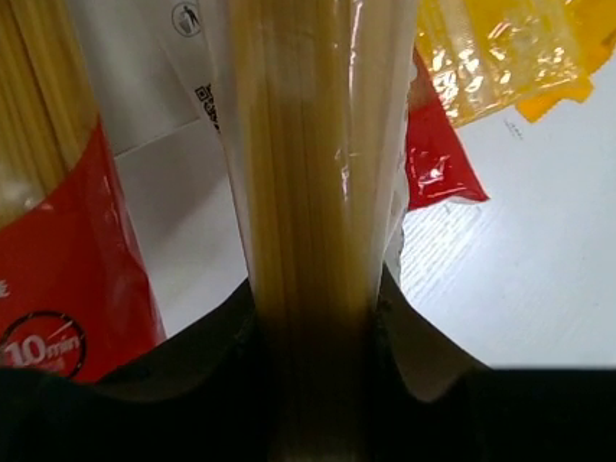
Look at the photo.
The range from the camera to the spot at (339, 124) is 9.3cm.
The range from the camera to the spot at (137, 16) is 19.1cm.
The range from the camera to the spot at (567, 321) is 37.5cm.
